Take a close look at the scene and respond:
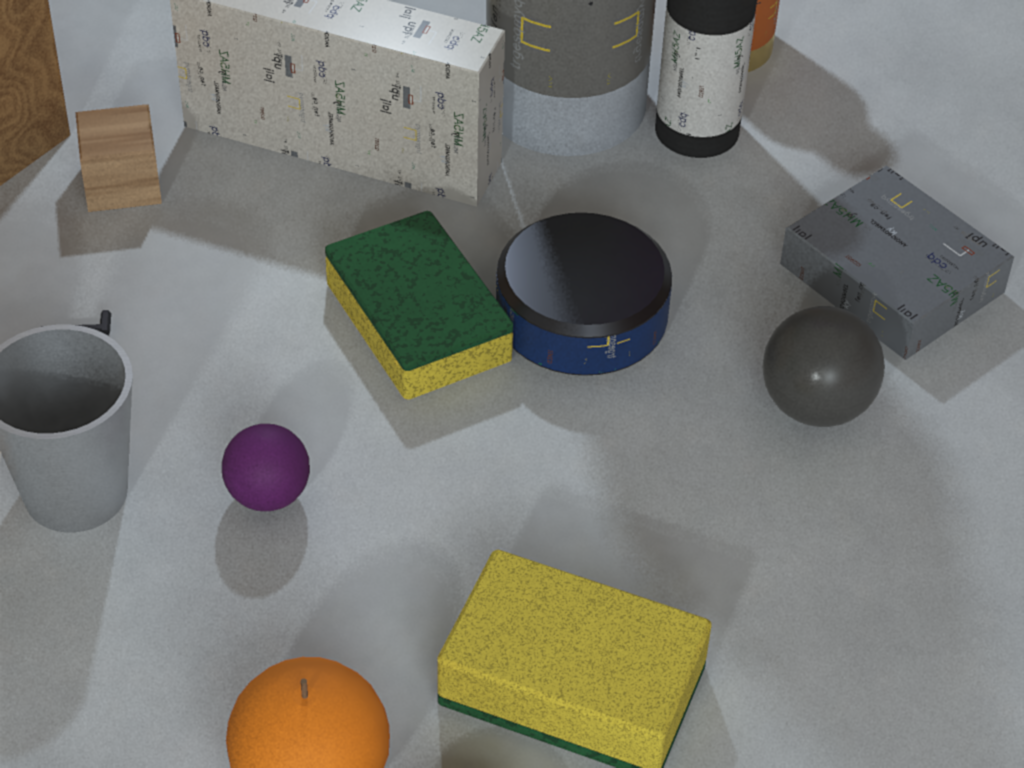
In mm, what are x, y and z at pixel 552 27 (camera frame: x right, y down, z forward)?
(20, -179, 1105)

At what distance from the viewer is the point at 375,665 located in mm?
945

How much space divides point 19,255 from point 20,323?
0.05 metres

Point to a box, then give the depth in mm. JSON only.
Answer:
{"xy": [348, 87], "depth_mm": 1110}

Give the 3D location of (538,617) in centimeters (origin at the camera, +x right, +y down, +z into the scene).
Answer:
(1.1, 9.8, 92.3)

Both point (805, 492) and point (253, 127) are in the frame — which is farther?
point (253, 127)

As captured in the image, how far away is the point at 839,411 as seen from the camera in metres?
1.01

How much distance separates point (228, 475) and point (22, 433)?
97 millimetres

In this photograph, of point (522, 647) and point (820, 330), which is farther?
point (820, 330)

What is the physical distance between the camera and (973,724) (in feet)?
3.06

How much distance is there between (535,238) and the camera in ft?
3.52

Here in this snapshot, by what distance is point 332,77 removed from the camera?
110.9cm

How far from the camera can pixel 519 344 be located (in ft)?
3.48

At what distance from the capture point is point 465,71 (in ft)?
3.52

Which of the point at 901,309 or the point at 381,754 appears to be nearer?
the point at 381,754

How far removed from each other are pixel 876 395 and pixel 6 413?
396 millimetres

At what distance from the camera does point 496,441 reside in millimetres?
1032

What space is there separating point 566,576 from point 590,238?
0.21 metres
